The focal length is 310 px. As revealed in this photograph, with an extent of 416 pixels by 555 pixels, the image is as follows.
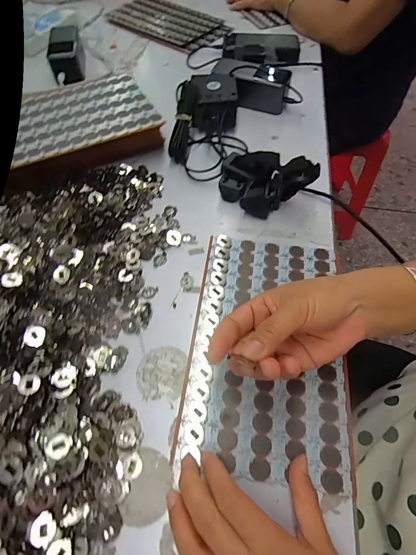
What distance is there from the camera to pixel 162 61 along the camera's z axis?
65.9 centimetres

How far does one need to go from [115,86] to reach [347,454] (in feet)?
1.829

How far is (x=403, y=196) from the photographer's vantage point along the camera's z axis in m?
1.463

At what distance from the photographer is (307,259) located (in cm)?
37.7

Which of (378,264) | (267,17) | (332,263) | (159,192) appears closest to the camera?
(332,263)

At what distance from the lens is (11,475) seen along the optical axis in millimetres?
237

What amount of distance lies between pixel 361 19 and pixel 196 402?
82.6 cm

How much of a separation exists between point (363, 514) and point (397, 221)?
1370 millimetres

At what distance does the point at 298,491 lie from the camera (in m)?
0.245

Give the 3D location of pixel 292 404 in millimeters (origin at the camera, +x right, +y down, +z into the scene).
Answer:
(80, 120, 292)

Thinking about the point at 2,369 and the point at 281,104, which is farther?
the point at 281,104

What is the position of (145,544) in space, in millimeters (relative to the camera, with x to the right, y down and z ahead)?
(-49, 210, 244)

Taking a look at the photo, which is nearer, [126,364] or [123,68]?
[126,364]

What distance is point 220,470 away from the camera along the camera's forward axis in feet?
0.798

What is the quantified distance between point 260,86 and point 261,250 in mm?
305

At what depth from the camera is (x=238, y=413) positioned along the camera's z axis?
290mm

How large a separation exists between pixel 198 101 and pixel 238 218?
0.196 m

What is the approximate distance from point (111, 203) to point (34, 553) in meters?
0.346

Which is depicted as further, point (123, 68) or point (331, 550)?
point (123, 68)

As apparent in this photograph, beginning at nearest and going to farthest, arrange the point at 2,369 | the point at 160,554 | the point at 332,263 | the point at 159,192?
the point at 160,554 < the point at 2,369 < the point at 332,263 < the point at 159,192

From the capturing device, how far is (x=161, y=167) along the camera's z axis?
1.534 ft

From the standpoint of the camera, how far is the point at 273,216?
416 millimetres

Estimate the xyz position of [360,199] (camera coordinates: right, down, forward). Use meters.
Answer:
(0.734, -0.376, 1.497)
